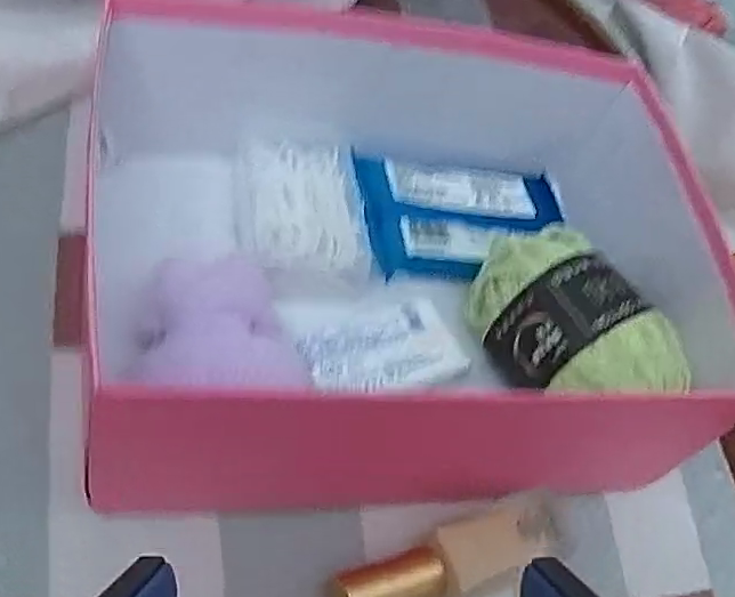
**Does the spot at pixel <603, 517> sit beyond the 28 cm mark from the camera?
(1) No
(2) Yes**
2

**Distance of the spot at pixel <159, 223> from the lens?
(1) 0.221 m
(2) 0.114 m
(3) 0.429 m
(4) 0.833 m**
3

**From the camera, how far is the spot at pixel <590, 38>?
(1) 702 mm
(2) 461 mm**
2

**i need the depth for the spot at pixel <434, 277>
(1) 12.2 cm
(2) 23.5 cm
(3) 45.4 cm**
3

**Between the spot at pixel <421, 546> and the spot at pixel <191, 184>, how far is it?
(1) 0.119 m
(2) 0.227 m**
2

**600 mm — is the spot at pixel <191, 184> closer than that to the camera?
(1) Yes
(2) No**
1

